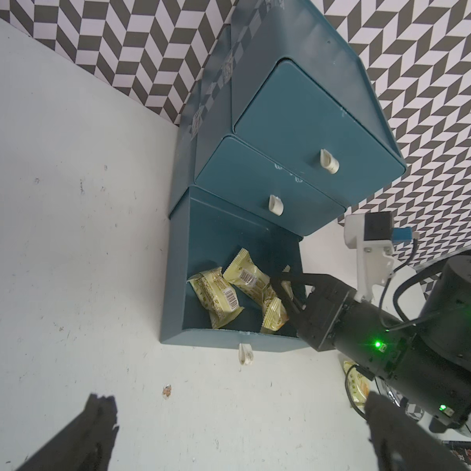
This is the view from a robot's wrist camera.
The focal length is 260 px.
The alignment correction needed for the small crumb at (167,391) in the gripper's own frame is 6.0 cm left and 16.4 cm down.
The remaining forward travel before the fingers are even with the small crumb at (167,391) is 12.3 cm.
